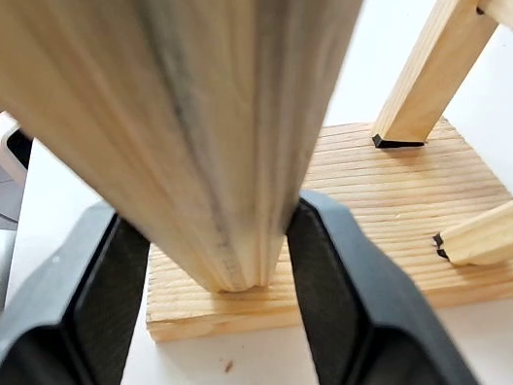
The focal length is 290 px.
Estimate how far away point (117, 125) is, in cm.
5.2
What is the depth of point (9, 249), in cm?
21.3
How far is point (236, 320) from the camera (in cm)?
15.5
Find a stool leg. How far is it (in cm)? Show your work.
Pixel: (455, 35)
Edges: (430, 17), (482, 49)
Size in the image = sqrt((482 - 430)^2 + (49 - 17)^2) = 61 px
True size ≈ 3.5 cm
Depth = focal length * true size / size in the image = 290 * 3.5 / 61 = 16.6 cm
